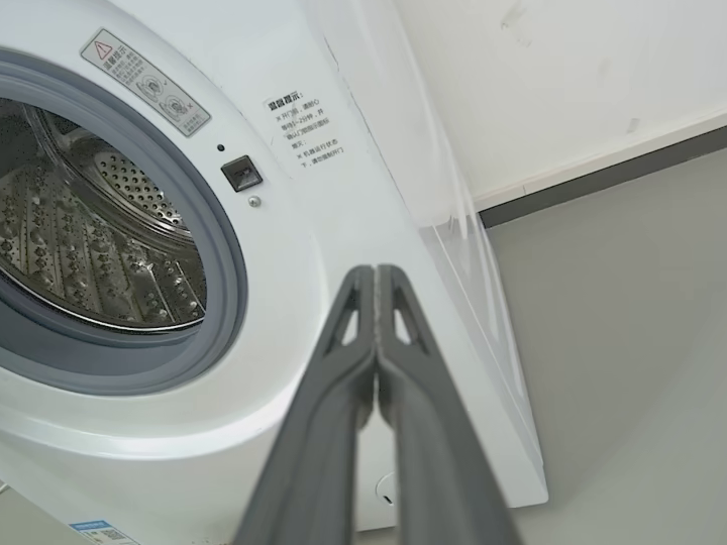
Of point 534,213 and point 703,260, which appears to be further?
point 534,213

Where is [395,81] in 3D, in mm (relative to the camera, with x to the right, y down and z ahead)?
(30, -182, 466)

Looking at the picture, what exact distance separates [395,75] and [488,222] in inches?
22.74

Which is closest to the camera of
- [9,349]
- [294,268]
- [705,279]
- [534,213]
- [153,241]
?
[294,268]

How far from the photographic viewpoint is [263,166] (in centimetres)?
34.2

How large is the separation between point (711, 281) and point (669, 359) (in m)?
0.150

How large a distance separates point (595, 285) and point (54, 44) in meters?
0.748

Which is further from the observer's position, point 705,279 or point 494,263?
point 494,263

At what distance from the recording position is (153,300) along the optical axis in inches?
29.65

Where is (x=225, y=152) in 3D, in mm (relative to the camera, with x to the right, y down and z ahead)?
(-95, -83, 340)

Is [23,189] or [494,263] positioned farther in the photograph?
[494,263]

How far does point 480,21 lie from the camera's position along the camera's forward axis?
0.787 metres

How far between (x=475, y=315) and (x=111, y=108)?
33.4 centimetres

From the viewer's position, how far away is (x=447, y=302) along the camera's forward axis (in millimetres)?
379

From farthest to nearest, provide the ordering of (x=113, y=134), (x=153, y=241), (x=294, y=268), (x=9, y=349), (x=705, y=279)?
(x=153, y=241)
(x=705, y=279)
(x=9, y=349)
(x=294, y=268)
(x=113, y=134)

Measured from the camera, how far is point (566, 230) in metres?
0.903

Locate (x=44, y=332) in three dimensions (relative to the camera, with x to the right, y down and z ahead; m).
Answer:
(-0.343, 0.064, 0.536)

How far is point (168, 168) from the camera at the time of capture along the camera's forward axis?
349 mm

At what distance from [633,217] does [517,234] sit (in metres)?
0.204

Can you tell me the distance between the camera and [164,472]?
56.0 centimetres

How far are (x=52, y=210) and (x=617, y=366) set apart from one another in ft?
2.686

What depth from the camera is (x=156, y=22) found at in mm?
272

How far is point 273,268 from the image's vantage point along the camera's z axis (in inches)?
15.64
